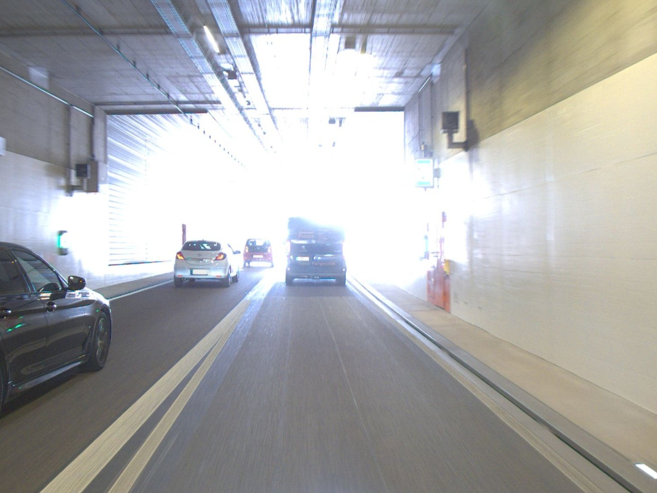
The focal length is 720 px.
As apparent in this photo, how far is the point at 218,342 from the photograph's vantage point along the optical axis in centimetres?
1047

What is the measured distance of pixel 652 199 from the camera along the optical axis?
6444 mm

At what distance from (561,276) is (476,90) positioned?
474 centimetres

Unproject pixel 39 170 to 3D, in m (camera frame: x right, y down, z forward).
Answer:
(-6.37, -1.58, 15.65)

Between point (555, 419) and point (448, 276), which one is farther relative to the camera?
point (448, 276)

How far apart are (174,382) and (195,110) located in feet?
47.0

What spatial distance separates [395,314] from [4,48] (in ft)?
29.7

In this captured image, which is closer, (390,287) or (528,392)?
(528,392)

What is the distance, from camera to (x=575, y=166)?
817 cm

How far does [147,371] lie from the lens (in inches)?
327

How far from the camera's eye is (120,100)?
19.1m

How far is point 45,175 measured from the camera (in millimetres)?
16074

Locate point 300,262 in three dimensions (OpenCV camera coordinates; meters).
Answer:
(-0.89, 0.48, 22.61)

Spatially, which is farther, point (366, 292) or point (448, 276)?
point (366, 292)

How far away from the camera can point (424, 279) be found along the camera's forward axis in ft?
58.6

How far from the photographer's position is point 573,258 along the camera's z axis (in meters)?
8.25

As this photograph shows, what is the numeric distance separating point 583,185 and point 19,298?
230 inches

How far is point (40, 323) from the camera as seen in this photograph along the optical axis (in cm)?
634

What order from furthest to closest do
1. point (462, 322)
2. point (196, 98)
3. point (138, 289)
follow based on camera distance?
point (138, 289)
point (196, 98)
point (462, 322)

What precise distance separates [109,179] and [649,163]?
17381 millimetres

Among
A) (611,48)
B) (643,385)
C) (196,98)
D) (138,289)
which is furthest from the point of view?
(138,289)

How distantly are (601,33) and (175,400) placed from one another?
18.1 ft

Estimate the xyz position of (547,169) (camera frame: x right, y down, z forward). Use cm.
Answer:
(274, -92, 900)
